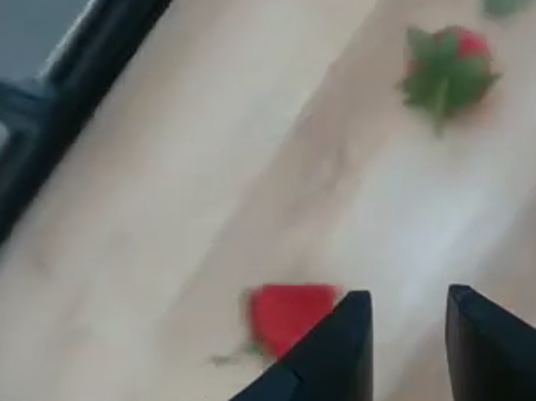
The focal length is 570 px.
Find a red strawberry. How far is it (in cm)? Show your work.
Position in the image: (289, 307)
Edges: (254, 336), (311, 283)
Size in the image = √((311 − 254)² + (336 − 283)²) = 78 px
True size ≈ 3.1 cm
Depth = focal length × true size ÷ size in the image = 570 × 3.1 ÷ 78 = 22.7 cm
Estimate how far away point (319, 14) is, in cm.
25.5
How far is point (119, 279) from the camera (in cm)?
25.8
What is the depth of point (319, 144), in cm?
24.3
